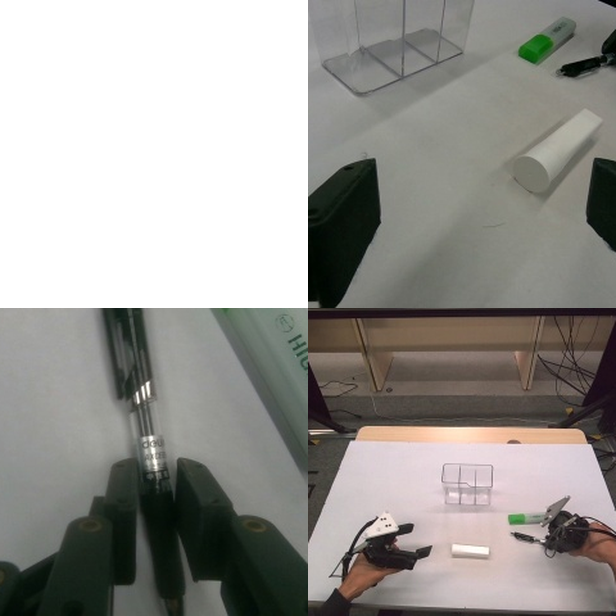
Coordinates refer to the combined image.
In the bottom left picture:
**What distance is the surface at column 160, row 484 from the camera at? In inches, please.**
3.5 inches

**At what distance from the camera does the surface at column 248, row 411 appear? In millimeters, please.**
119 millimeters

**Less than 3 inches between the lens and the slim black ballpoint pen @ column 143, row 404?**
no

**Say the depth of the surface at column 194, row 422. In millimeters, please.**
116 millimeters

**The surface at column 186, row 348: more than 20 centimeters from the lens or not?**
no

